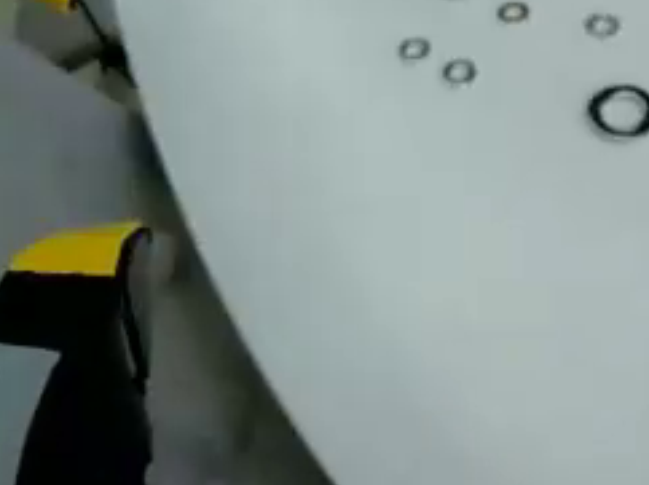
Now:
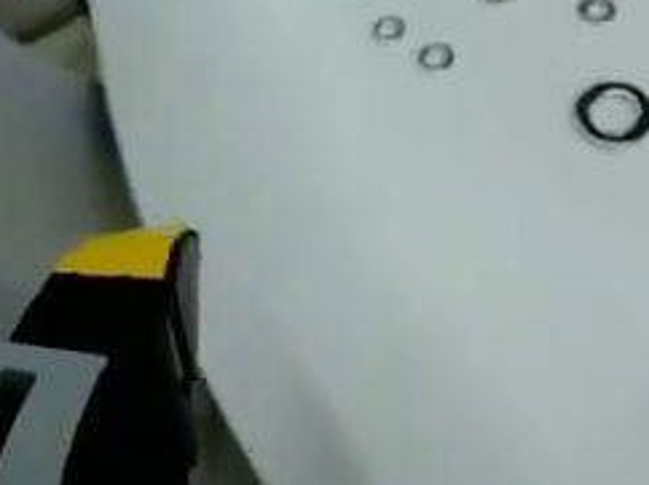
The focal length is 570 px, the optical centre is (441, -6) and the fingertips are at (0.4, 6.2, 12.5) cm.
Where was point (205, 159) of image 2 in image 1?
[239, 175]
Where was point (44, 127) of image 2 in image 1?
[89, 151]
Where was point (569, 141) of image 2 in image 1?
[581, 141]
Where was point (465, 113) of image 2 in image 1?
[484, 124]
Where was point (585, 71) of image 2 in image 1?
[594, 78]
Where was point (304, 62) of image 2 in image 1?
[332, 84]
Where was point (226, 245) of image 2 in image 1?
[266, 255]
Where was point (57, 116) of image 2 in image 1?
[102, 142]
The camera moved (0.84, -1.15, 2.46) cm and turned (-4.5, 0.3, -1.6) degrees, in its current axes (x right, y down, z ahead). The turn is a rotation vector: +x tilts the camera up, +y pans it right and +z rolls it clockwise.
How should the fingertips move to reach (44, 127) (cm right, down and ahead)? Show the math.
In image 1: (89, 151)
Lens distortion: too large to triangulate
Estimated depth ≈ 24.6 cm
Right of the camera ≈ -21.3 cm
Down from the camera ≈ 7.1 cm
Offset = (right, down, depth) - fingertips = (-21.3, 7.1, 24.6) - (0.4, 6.2, 12.5) = (-21.7, 0.9, 12.1) cm
Would the fingertips close on that exact spot? no
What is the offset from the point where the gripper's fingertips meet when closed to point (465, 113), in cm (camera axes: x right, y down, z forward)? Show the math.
In image 1: (484, 124)
Lens distortion: small
Corrected for the turn = (484, 124) rotated by (4.5, -0.3, 1.6) degrees = (477, 79)
Shift in y = 79 - 113 = -34 px
Pixels from centre = 79 - (-6) = 85 px
Depth = (focal length * move down - pixels from centre * move ahead) / shift = (570 * (-1.15) - 85 * 2.46) / (-34) = (-655.5 - 209.1) / (-34) = -864.6 / (-34) = 25.4 cm
Right of the camera = (x - centre x) * depth / focal length = (465 - 441) * 25.4 / 570 = 1.1 cm
Down from the camera = (y - centre y) * depth / focal length = (113 - (-6)) * 25.4 / 570 = 5.3 cm
Offset = (right, down, depth) - fingertips = (1.1, 5.3, 25.4) - (0.4, 6.2, 12.5) = (0.7, -0.9, 12.9) cm
Would the fingertips close on that exact spot? no
